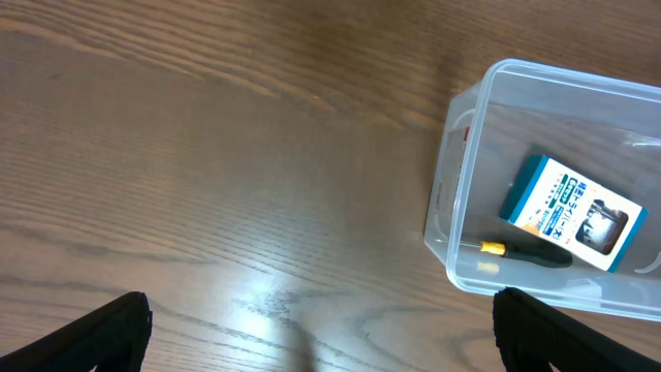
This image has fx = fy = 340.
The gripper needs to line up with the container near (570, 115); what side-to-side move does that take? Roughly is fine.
26 centimetres to the right or so.
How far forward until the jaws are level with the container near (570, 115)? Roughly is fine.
29 centimetres in the pointing direction.
